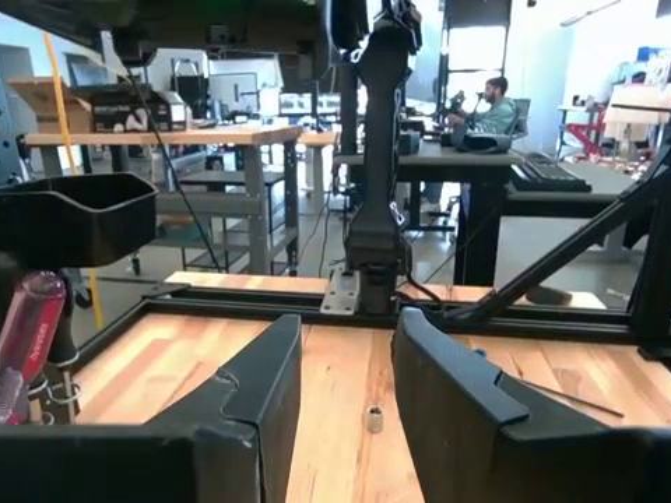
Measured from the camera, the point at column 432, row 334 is 9.2 cm away.
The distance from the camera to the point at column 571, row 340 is 63.3 cm.
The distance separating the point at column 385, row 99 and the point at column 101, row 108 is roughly 207.0 cm.
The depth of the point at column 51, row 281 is 27.0 cm.
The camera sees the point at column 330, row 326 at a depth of 67.0 cm.
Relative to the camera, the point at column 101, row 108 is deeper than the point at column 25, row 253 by 188.3 cm.
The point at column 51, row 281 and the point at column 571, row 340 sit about 62.4 cm from each other.
